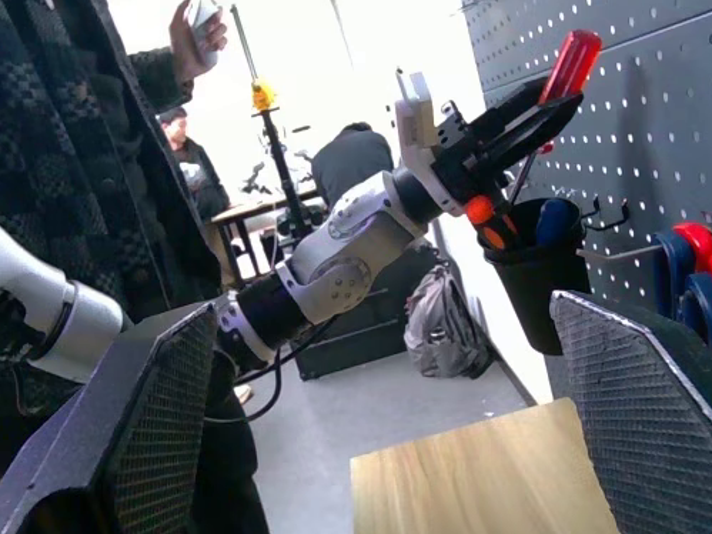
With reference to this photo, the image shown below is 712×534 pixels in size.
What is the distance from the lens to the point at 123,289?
66.8cm

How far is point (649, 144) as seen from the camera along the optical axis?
38.1 cm

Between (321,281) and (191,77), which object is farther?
(191,77)

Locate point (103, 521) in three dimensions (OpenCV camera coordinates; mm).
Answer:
(-27, 28, 59)

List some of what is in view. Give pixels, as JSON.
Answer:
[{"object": "black cup", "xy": [535, 280]}]

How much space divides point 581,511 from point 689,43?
1.356ft

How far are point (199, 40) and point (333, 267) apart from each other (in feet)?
2.040

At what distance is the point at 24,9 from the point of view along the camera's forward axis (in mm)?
625

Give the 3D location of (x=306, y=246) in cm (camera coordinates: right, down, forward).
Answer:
(-4.0, -1.6, 45.2)

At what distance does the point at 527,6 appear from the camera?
0.511 meters

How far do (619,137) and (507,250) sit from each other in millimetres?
116

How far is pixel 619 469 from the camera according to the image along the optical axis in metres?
0.083

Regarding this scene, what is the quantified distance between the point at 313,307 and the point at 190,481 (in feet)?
1.185

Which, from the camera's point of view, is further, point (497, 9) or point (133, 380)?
point (497, 9)

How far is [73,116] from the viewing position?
0.653 meters

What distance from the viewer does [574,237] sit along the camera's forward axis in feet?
1.334

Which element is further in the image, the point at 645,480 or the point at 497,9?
the point at 497,9

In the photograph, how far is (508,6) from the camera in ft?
1.783
